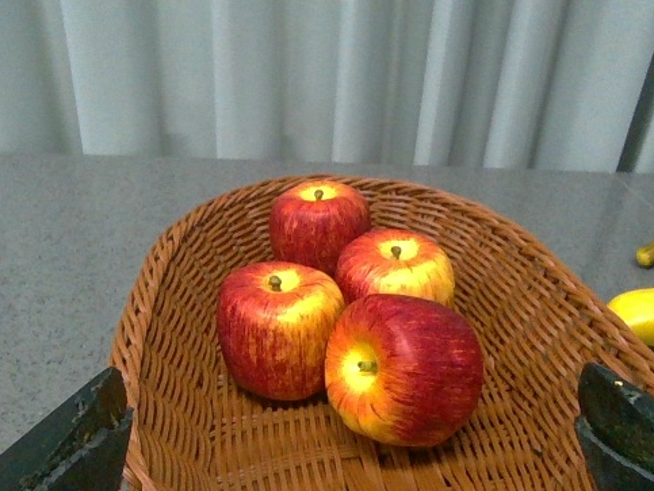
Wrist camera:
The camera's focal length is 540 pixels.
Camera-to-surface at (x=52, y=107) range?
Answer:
roughly 26.2 inches
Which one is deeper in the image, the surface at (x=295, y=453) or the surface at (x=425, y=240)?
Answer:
the surface at (x=425, y=240)
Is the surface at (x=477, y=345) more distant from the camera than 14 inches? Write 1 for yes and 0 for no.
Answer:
0
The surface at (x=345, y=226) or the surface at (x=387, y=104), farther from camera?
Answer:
the surface at (x=387, y=104)
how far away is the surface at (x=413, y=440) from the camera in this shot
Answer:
roughly 9.1 inches
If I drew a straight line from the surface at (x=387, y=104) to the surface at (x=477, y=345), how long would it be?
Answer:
roughly 18.3 inches
